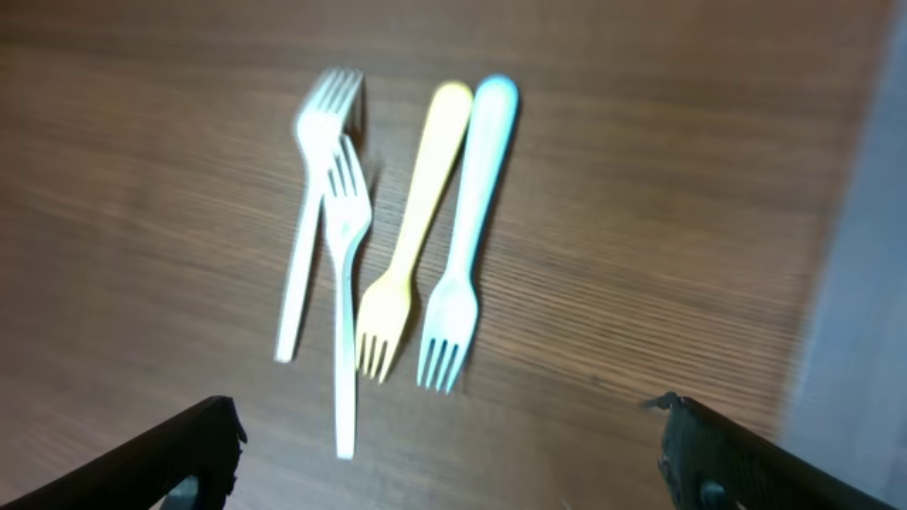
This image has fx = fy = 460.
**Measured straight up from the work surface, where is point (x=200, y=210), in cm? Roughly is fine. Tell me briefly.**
Its height is 0 centimetres.

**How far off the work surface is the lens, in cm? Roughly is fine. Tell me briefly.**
It's 23 centimetres up.

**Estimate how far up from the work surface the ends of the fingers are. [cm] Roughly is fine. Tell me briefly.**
The drop is 14 centimetres.

